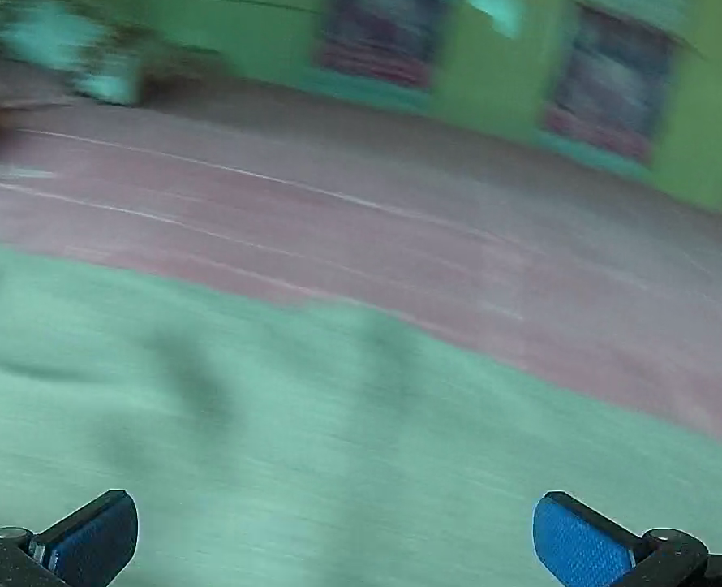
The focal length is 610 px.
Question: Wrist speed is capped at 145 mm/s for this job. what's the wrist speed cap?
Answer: 145 mm/s

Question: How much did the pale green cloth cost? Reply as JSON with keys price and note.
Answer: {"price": null, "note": "can't tell from the photo"}

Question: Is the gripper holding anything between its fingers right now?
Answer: No, nothing's gripped.

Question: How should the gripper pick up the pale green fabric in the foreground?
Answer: Pinch a raised fold gently and lift slowly so it doesn't snag or drag.

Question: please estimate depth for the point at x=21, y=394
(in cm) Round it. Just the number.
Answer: 24

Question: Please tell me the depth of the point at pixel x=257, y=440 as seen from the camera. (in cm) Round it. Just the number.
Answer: 26

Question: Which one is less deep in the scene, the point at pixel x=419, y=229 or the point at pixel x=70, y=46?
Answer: point at pixel x=419, y=229

